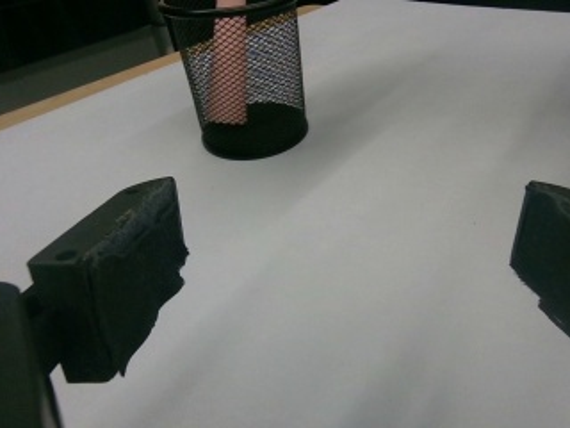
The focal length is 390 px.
Which object has the greater depth, the surface at (376, 225) or the cup at (250, 91)?
Answer: the cup at (250, 91)
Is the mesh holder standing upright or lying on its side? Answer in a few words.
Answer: Standing upright
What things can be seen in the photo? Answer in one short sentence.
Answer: A mesh holder with a long object inside stands on a table, with two gripper fingers in front.
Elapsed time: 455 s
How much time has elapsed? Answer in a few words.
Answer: 455 s
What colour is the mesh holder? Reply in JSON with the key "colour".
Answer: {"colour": "black"}
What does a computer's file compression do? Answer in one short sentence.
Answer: It makes files take up less storage space.
